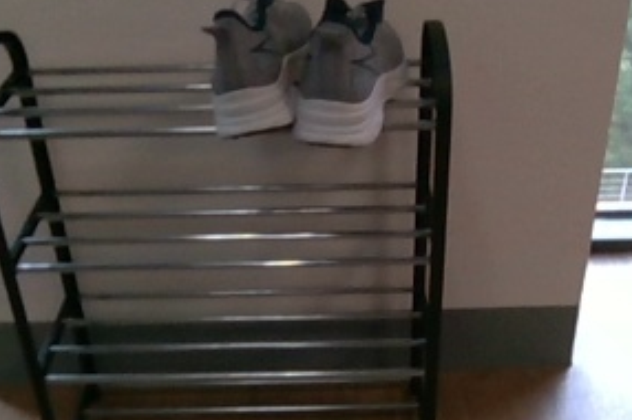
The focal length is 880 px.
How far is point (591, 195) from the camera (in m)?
1.151
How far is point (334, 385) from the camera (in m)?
1.267
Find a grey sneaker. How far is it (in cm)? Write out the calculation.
Location: (264, 34)
Edges: (215, 64), (302, 53)
Size in pixels = sqrt((302 - 215)^2 + (64 - 53)^2) = 88 px
Real size ≈ 8.8 cm
Distance = focal length * real size / size in pixels = 880 * 8.8 / 88 = 88.0 cm
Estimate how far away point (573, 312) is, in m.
1.263
